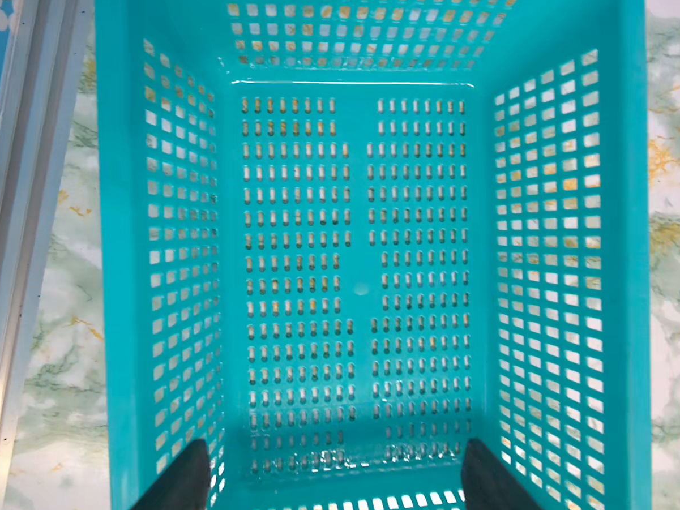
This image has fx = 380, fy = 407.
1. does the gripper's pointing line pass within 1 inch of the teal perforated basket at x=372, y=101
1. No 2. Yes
1.
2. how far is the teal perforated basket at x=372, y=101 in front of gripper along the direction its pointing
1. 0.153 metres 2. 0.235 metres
2.
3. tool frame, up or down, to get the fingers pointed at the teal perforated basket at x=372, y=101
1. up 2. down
1.
